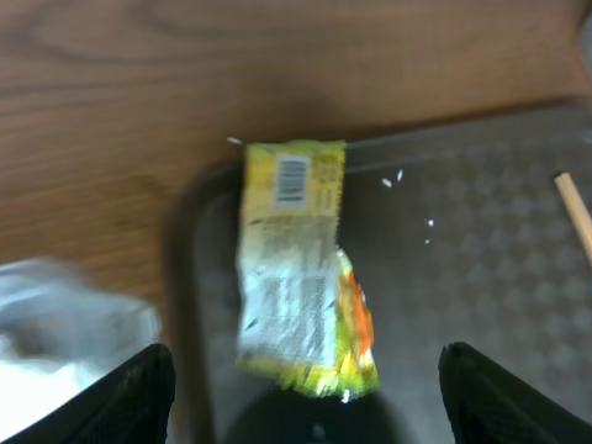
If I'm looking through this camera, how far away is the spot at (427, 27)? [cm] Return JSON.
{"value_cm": 26.6}

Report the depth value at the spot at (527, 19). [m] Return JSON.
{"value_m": 0.264}

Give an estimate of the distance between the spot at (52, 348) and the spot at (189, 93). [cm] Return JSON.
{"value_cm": 17.3}

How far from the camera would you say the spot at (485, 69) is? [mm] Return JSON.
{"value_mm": 258}

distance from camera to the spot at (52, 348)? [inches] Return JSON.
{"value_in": 9.0}

